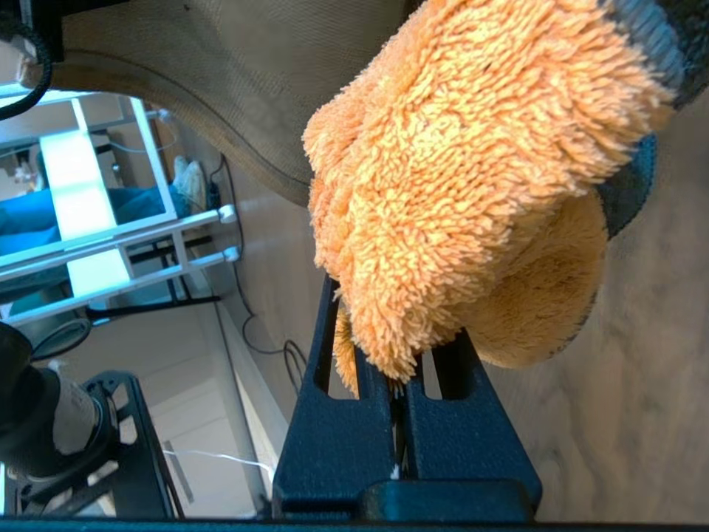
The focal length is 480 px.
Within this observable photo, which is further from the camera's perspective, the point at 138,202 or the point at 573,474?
the point at 138,202

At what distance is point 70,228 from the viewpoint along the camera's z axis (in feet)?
4.35

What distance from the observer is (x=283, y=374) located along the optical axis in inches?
53.33

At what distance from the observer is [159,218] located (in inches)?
46.68

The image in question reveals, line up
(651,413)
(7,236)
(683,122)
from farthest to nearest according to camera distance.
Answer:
(7,236), (651,413), (683,122)

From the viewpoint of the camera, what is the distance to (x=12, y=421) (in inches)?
15.16

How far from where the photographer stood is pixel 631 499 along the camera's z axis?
0.34 m

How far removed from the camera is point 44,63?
0.844ft

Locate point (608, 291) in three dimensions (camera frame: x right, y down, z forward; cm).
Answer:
(16.3, 1.6, 30.8)

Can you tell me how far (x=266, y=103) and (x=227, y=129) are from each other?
0.05 meters

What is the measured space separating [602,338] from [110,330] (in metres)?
2.21

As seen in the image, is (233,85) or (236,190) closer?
(233,85)

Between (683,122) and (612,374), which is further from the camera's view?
(612,374)

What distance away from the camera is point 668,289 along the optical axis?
27.0cm

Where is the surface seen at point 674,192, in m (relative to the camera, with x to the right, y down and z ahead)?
(0.167, -0.038, 0.251)

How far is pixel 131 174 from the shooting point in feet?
7.77

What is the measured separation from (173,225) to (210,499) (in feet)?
7.22

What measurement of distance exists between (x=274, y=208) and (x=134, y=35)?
611mm

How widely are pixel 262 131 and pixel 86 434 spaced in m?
0.33

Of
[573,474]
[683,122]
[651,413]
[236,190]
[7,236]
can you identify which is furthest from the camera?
[7,236]

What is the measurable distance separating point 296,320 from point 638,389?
2.642 feet

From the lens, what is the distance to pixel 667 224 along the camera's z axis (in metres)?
0.26

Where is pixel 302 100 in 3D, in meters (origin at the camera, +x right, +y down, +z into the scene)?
(-0.040, -0.125, 0.358)
